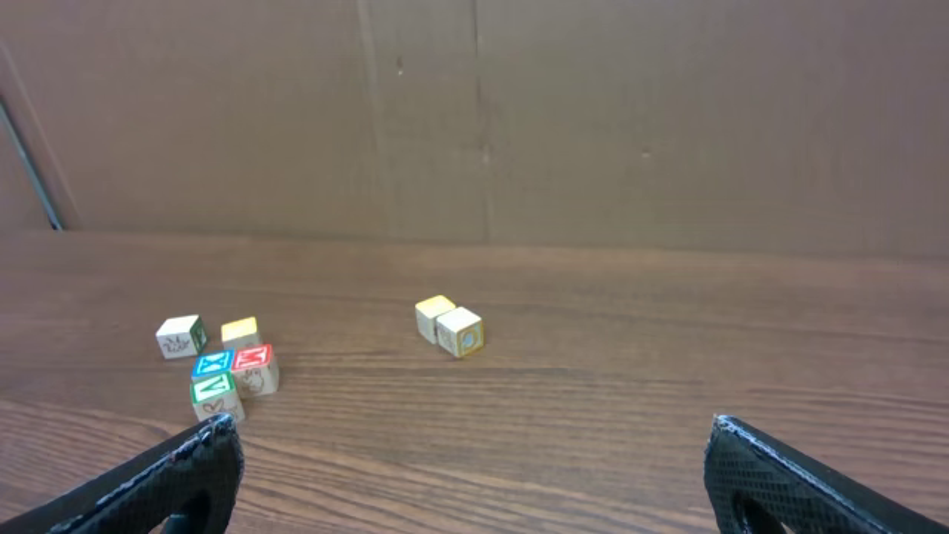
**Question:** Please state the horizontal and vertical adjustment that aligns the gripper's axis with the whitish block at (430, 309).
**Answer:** 39 mm to the left, 153 mm down

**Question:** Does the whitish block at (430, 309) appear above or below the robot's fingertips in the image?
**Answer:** above

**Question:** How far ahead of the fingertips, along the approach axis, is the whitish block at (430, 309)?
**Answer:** 320 mm

